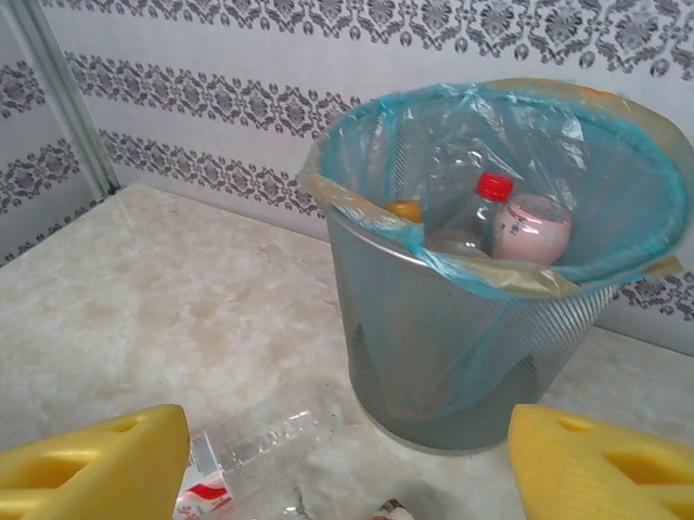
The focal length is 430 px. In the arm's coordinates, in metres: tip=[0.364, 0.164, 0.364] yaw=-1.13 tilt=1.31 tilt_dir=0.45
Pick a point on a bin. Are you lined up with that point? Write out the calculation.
Bin: at (455, 347)
Spot straight below the gripper: below the image
Offset right in the image ≈ 0.071 m
Offset up in the image ≈ 0.142 m
Image right, in the arm's axes = (cos(yaw), sin(yaw)) = (cos(-1.13), sin(-1.13)) = (0.427, -0.904)
Image up, in the arm's axes = (-sin(yaw), cos(yaw)) = (0.904, 0.427)
Move = offset right · image right + offset up · image up = 0.071 · (0.427, -0.904) + 0.142 · (0.904, 0.427) = (0.159, -0.004) m
Goal = tip + move = (0.364, 0.164) + (0.159, -0.004) = (0.523, 0.160) m
Distance to move = √(0.159² + (-0.004)²) = 0.159 m
Lined up (within 0.02 m)? 0.159 ≥ 0.02, so no
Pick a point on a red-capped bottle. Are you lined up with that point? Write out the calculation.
Red-capped bottle: at (477, 211)
Spot straight below the gripper: below the image
Offset right in the image ≈ 0.114 m
Offset up in the image ≈ 0.278 m
Image right, in the arm's axes = (cos(yaw), sin(yaw)) = (cos(-1.13), sin(-1.13)) = (0.427, -0.904)
Image up, in the arm's axes = (-sin(yaw), cos(yaw)) = (0.904, 0.427)
Move = offset right · image right + offset up · image up = 0.114 · (0.427, -0.904) + 0.278 · (0.904, 0.427) = (0.300, 0.016) m
Goal = tip + move = (0.364, 0.164) + (0.300, 0.016) = (0.664, 0.180) m
Distance to move = √(0.300² + 0.016²) = 0.300 m
Lined up (within 0.02 m)? 0.300 ≥ 0.02, so no
